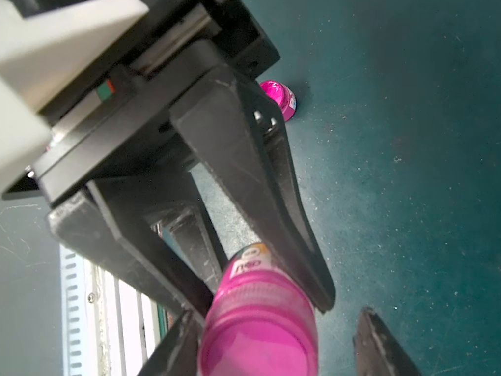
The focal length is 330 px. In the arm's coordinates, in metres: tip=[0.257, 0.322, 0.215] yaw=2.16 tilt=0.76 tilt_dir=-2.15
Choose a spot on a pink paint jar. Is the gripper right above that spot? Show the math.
Pink paint jar: at (258, 353)
Going straight down, the gripper lands at: (271, 329)
Error right in the image ~ 0.001 m
Error up in the image ~ -0.003 m
Image right, in the arm's axes = (cos(yaw), sin(yaw)) = (cos(2.16), sin(2.16)) = (-0.556, 0.831)
Image up, in the arm's axes = (-sin(yaw), cos(yaw)) = (-0.831, -0.556)
Move = error right * image right + error up * image up = 0.001 * (-0.556, 0.831) + (-0.003) * (-0.831, -0.556) = (0.002, 0.002) m
New position = tip + move = (0.257, 0.322) + (0.002, 0.002) = (0.259, 0.324) m
Length of the move = sqrt(0.002**2 + 0.002**2) = 0.003 m
Lined up (within 0.02 m)? 0.003 < 0.02, so yes
